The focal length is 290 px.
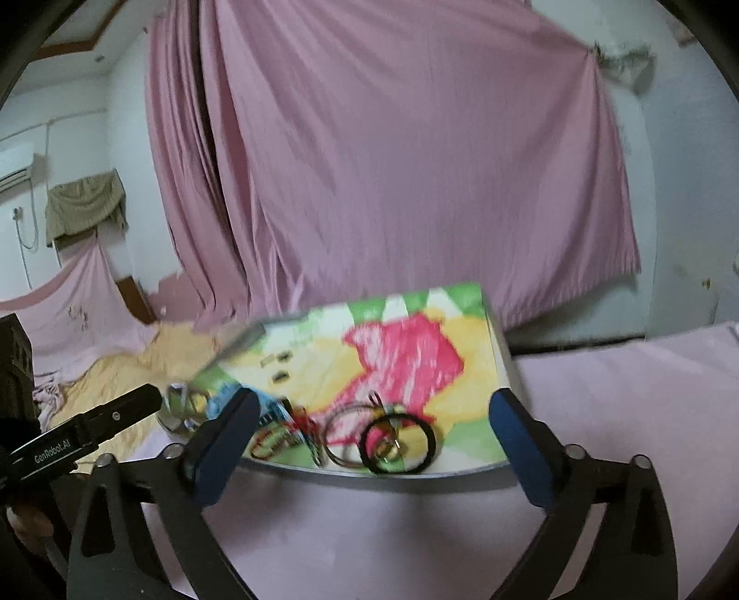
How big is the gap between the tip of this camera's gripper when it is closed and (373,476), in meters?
0.061

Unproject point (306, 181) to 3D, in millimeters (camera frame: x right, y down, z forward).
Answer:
(-233, -467, 925)

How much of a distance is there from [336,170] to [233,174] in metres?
0.450

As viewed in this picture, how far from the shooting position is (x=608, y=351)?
21.2 cm

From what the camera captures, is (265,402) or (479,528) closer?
(479,528)

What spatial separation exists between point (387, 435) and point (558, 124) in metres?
1.039

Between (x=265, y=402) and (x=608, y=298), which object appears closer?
(x=265, y=402)

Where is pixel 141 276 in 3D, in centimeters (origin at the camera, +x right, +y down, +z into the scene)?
(-200.8, -30.6, 185.5)

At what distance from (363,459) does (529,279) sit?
0.875m

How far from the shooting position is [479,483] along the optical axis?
5.65 inches

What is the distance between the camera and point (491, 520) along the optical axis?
0.411ft

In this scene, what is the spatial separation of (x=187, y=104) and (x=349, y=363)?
159.2cm

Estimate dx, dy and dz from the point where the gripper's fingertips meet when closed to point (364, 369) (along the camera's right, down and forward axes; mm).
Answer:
(-9, 27, 176)

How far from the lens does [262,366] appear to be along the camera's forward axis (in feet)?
1.175

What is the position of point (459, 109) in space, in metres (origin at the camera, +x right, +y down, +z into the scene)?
(0.287, -0.663, 0.727)

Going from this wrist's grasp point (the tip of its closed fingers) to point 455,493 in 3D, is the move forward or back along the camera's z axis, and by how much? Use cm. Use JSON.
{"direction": "forward", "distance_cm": 2.1}

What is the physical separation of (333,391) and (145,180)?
215.2cm

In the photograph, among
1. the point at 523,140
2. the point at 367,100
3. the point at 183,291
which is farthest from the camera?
the point at 183,291

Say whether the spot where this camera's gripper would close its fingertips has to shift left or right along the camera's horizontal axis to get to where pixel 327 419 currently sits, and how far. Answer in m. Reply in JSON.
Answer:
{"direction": "left", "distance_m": 0.041}

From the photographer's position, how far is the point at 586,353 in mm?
224

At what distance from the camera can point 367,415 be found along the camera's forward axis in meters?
0.238

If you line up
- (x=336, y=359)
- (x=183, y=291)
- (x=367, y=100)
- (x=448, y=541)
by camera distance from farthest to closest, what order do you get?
(x=183, y=291), (x=367, y=100), (x=336, y=359), (x=448, y=541)

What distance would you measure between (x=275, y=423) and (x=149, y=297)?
98.57 inches

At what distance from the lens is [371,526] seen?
0.467 feet

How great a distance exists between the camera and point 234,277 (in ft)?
4.544

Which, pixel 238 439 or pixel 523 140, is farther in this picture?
pixel 523 140

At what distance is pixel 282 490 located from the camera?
178 millimetres
